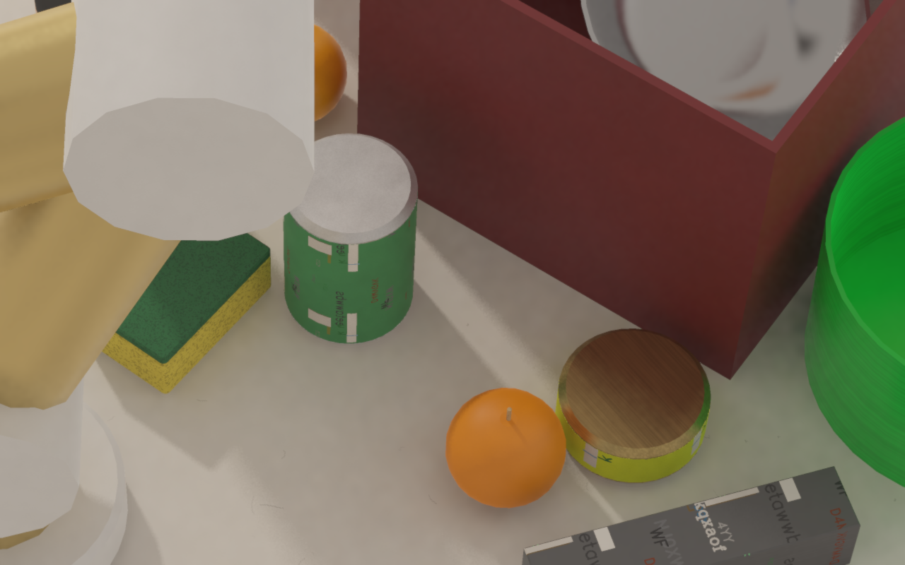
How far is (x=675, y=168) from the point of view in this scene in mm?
1741

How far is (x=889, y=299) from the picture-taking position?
74.41 inches

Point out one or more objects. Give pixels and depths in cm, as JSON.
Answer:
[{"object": "sponge", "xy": [190, 307], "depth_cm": 182.8}]

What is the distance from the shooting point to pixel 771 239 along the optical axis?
1.769 metres

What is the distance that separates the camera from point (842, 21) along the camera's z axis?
1.895 meters

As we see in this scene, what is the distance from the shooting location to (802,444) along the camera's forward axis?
1.838 meters

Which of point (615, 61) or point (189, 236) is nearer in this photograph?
point (189, 236)

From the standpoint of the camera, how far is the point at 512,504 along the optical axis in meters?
1.781

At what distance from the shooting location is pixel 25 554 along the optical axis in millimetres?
1742

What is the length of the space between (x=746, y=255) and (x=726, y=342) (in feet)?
0.293

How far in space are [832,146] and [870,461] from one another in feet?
0.598

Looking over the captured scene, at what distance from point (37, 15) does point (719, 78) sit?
53.1 centimetres

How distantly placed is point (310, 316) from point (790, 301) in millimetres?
279

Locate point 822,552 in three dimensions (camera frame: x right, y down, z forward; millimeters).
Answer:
(201, 147, 1774)

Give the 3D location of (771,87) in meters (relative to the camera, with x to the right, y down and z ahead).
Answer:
(0.184, -0.113, 1.887)

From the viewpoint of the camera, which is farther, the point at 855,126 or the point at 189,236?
the point at 855,126

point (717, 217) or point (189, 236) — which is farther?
point (717, 217)

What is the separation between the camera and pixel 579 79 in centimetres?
173.5
